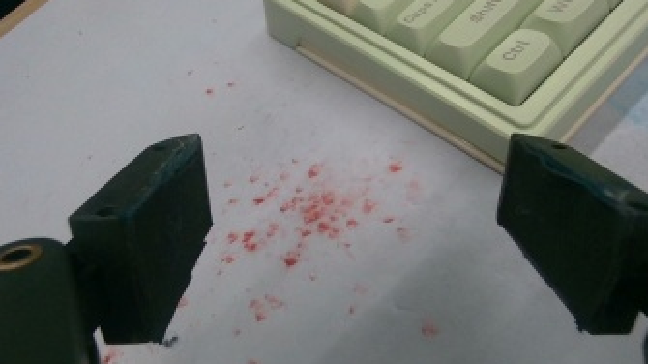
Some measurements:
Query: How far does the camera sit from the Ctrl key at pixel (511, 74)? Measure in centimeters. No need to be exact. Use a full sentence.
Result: From the lens, the Ctrl key at pixel (511, 74) is about 12 centimeters away.
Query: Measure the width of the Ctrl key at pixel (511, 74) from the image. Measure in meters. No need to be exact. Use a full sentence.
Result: The breadth of the Ctrl key at pixel (511, 74) is about 0.02 meters.
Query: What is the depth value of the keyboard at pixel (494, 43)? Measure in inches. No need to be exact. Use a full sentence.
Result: The range from the camera to the keyboard at pixel (494, 43) is 5 inches.
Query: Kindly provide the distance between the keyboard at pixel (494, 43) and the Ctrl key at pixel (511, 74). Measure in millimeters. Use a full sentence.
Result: The actual distance between the keyboard at pixel (494, 43) and the Ctrl key at pixel (511, 74) is close to 17 millimeters.
